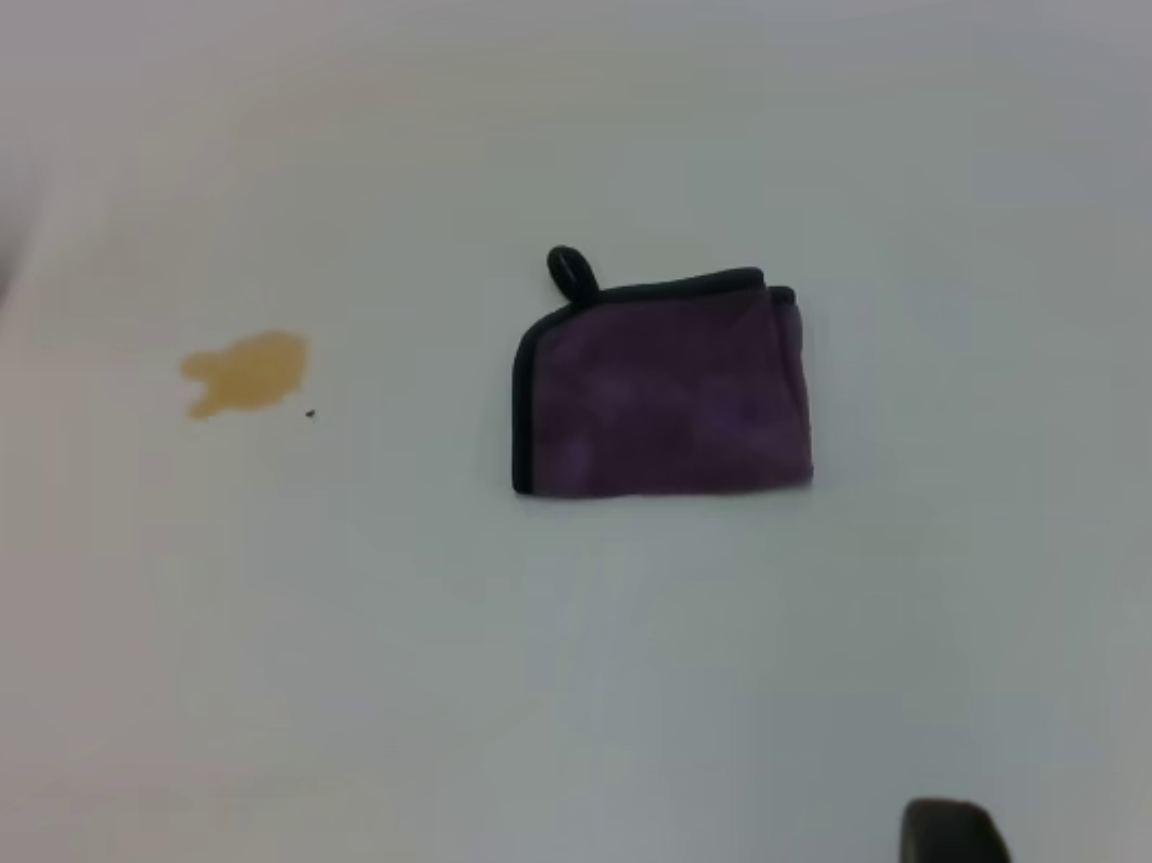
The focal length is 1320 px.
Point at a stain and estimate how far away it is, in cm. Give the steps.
Location: (257, 369)
Edge pixels: (206, 384), (307, 359)
Apparent span = √((307 - 206)² + (384 - 359)²) = 104 px
True span ≈ 4.5 cm
Distance = focal length × true span / apparent span = 1320 × 4.5 / 104 = 57.1 cm
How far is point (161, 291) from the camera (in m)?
0.62
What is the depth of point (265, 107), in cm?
69.3
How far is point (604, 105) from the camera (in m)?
0.69
